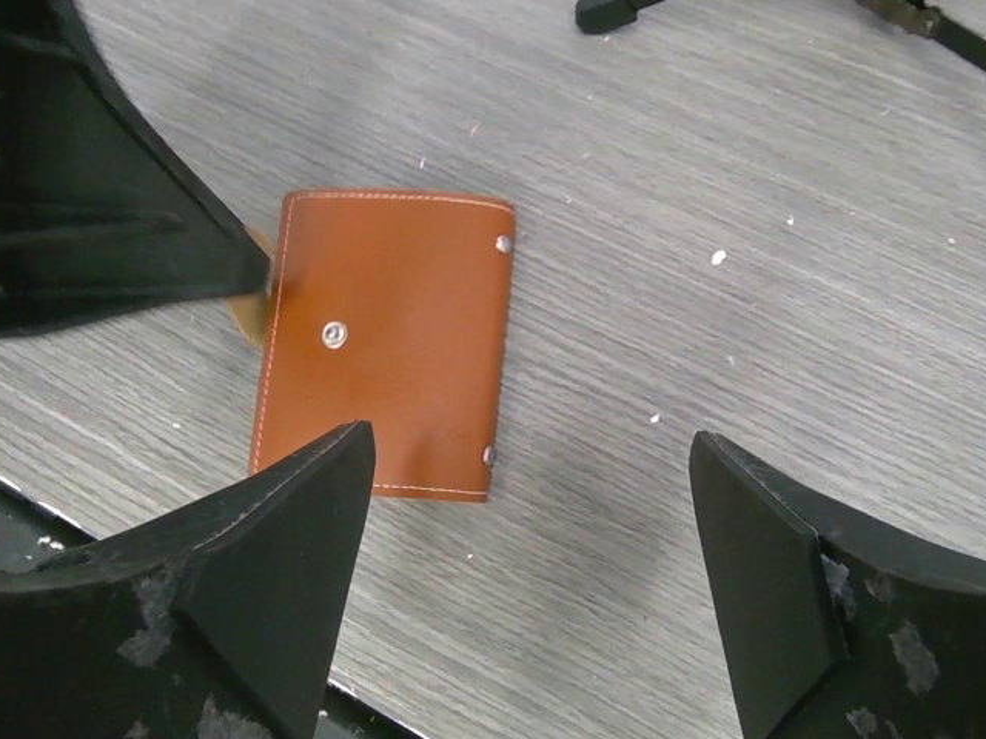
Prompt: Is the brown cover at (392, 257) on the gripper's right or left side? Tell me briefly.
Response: From what I can see, left.

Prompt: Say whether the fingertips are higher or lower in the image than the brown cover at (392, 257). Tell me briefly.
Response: In the image, the fingertips appear lower than the brown cover at (392, 257).

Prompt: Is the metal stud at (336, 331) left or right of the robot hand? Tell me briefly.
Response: I'd say left.

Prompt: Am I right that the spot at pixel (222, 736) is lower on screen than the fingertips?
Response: Yes.

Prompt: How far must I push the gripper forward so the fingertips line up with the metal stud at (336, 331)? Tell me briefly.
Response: 70 mm more.

